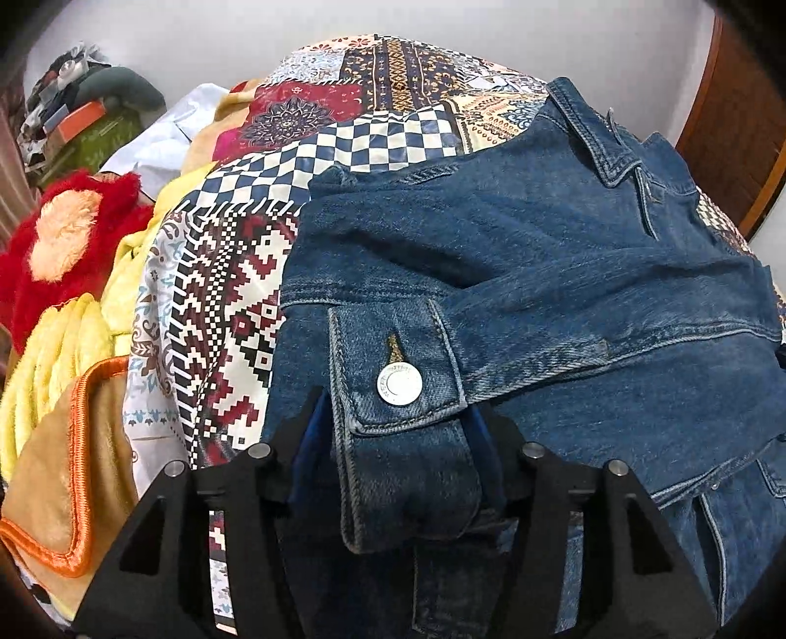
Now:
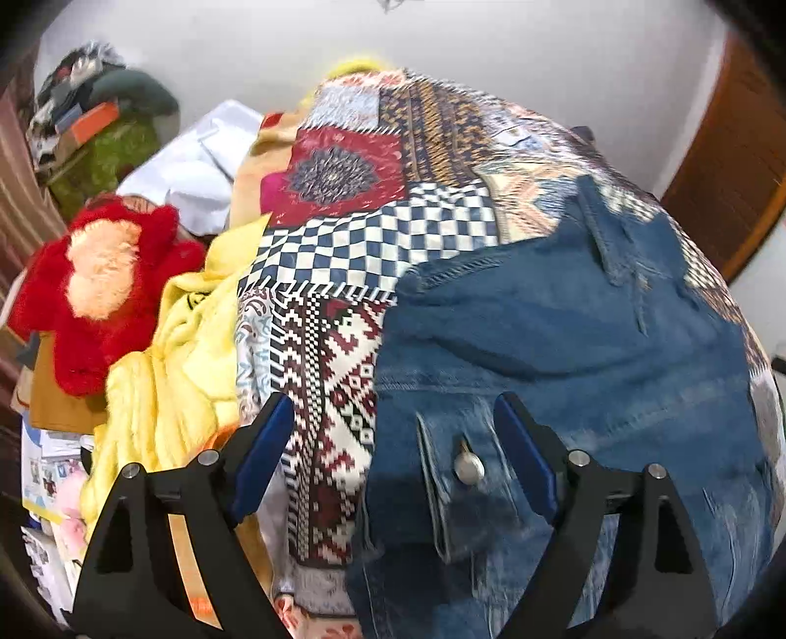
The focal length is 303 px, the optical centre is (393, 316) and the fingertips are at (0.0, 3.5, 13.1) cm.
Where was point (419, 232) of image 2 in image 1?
[362, 147]
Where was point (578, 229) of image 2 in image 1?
[556, 127]
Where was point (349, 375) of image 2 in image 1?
[262, 302]
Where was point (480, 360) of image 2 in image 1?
[424, 265]
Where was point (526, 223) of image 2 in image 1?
[492, 134]
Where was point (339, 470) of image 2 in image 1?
[238, 424]
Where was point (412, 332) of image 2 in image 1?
[324, 225]
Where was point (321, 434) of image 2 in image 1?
[215, 373]
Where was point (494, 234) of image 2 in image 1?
[453, 145]
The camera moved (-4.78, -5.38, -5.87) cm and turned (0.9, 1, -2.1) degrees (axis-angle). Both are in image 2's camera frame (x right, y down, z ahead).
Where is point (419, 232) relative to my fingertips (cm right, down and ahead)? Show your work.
In image 1: (362, 147)
Lens distortion: too large to triangulate
Depth by eye ≈ 27.5 cm
Right of the camera ≈ 2.5 cm
Down from the camera ≈ -7.9 cm
From the fingertips = (right, down, depth) - fingertips = (2.5, -7.9, 27.5) - (0.0, 3.5, 13.1) = (2.5, -11.4, 14.4) cm
If I closed now, would that point be between the fingertips? no
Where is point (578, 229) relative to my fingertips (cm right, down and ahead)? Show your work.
In image 1: (556, 127)
Lens distortion: too large to triangulate
Depth by eye ≈ 23.2 cm
Right of the camera ≈ 17.1 cm
Down from the camera ≈ -8.0 cm
From the fingertips = (right, down, depth) - fingertips = (17.1, -8.0, 23.2) - (0.0, 3.5, 13.1) = (17.1, -11.5, 10.1) cm
If I closed now, would that point be between the fingertips? no
